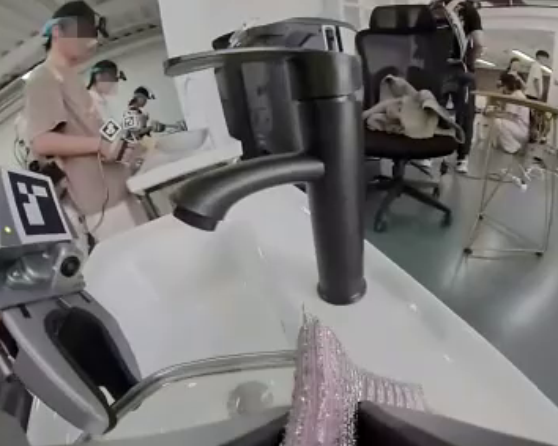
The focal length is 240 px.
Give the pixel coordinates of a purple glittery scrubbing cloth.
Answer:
[312, 418]

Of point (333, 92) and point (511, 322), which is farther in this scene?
point (511, 322)

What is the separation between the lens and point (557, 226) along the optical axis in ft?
2.785

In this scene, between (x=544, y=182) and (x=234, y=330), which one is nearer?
(x=234, y=330)

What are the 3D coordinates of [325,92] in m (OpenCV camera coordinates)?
(0.022, -0.072, 0.126)

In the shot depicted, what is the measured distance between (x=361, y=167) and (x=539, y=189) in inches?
90.57

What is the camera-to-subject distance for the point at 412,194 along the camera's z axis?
118.8cm

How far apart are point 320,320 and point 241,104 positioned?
176.6 centimetres

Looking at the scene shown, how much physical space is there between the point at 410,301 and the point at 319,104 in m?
0.157

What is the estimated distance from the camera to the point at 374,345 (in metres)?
0.144

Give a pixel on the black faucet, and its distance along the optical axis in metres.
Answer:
(331,170), 0.141 metres

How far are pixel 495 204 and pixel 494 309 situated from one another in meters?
0.958

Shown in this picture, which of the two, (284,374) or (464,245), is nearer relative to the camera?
(284,374)

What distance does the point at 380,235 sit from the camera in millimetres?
1091

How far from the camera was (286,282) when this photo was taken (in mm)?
234

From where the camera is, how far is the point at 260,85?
130.9 centimetres

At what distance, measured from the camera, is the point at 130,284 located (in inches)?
15.20

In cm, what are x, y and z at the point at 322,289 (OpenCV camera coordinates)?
(3.6, 5.7, 19.7)

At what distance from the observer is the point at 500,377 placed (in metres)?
0.085
